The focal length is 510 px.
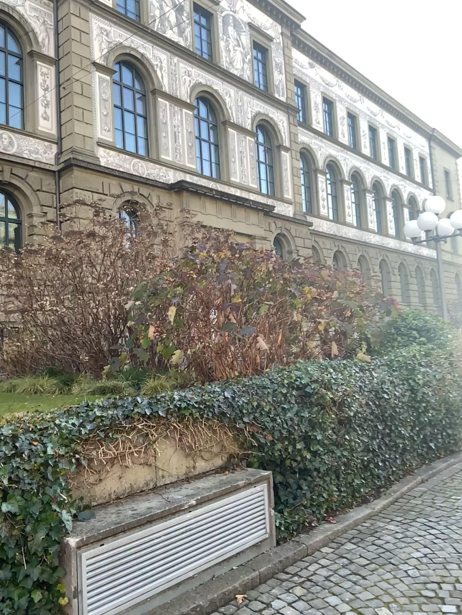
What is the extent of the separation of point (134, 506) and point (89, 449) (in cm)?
45

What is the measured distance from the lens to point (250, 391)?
14.2 ft

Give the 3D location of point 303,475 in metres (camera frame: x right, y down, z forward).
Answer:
(0.64, 1.53, 4.47)

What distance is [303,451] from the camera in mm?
4395

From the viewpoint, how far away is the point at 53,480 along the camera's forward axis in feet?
8.96

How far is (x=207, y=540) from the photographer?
134 inches

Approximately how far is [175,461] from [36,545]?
1297mm

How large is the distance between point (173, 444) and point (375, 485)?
230cm

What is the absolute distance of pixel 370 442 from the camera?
4.96m

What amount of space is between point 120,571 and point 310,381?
2523 mm

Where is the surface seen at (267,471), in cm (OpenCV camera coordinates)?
(30, 139, 420)

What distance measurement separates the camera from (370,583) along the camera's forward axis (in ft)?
10.8

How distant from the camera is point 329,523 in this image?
13.9 ft

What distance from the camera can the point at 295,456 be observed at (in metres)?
4.39

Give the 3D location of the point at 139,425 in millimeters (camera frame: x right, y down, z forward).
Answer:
(-613, 845, 3480)

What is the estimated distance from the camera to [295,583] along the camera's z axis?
3.32 metres
